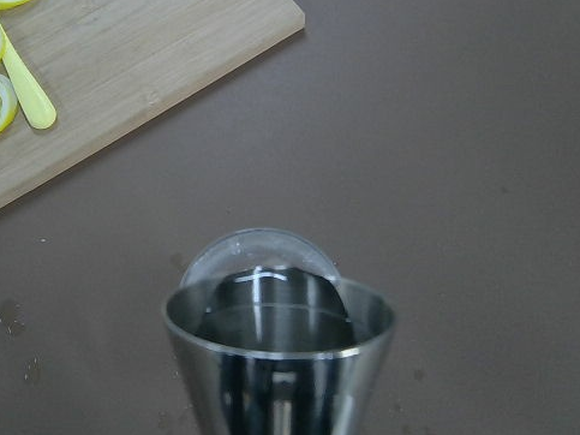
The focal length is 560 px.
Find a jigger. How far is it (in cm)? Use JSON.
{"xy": [275, 368], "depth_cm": 19.0}
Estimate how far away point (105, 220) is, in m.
0.425
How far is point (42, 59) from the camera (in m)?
0.460
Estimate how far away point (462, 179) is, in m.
0.413
